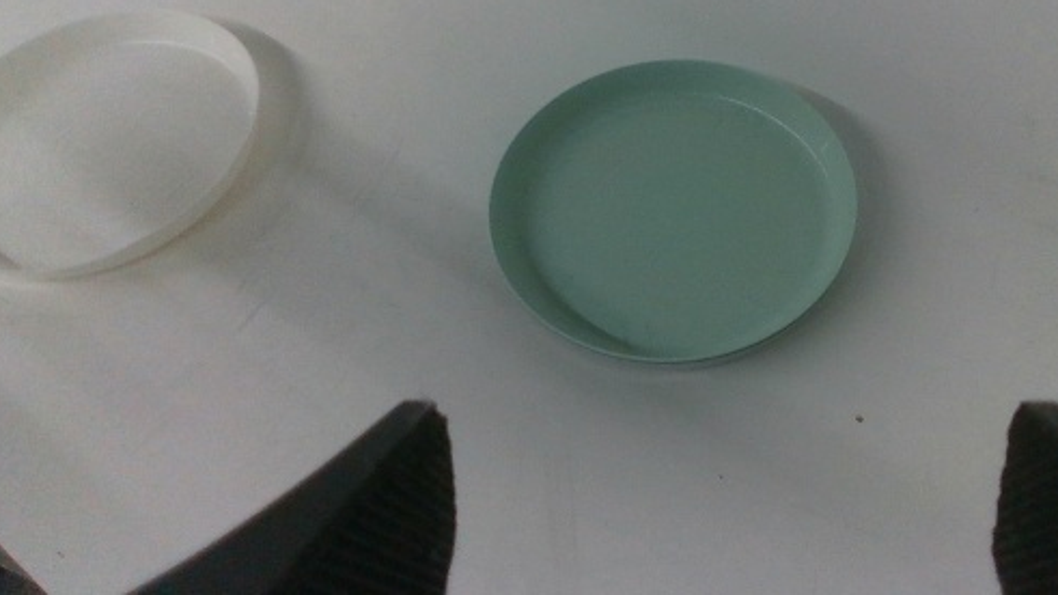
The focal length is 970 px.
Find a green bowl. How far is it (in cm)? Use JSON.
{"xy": [673, 197], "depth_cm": 51.2}
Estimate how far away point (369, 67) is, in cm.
58.9
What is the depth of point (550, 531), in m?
0.414
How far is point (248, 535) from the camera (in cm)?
8.4
